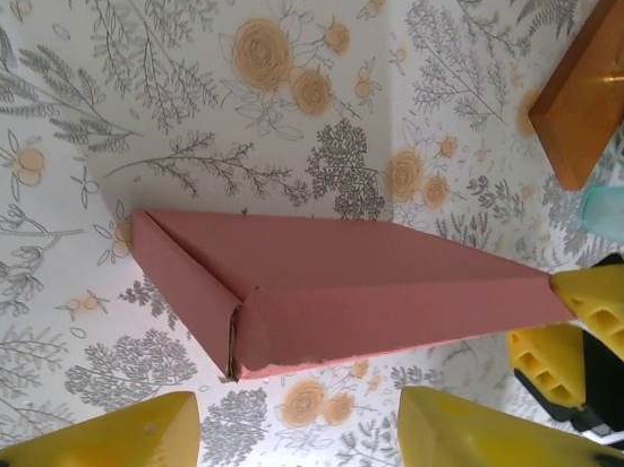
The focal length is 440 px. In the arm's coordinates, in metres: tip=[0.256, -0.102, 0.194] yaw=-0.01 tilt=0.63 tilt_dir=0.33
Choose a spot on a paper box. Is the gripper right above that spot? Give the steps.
Paper box: at (279, 294)
Where the gripper would land: (108, 248)
Gap right in the picture: about 0.023 m
Gap up in the picture: about 0.008 m (as if seen from straight overhead; perspective puts the point's pixel below the landing spot)
Picture right, in the arm's axes = (cos(yaw), sin(yaw)) = (cos(-0.01), sin(-0.01)) = (1.000, -0.010)
Picture up, in the arm's axes = (-sin(yaw), cos(yaw)) = (0.010, 1.000)
Move = gap right * picture right + gap up * picture up = 0.023 * (1.000, -0.010) + 0.008 * (0.010, 1.000) = (0.023, 0.008) m
Target = tip + move = (0.256, -0.102) + (0.023, 0.008) = (0.279, -0.094) m
Length of the move = sqrt(0.023^2 + 0.008^2) = 0.024 m
Lined up (within 0.02 m)? 0.024 >= 0.02, so no
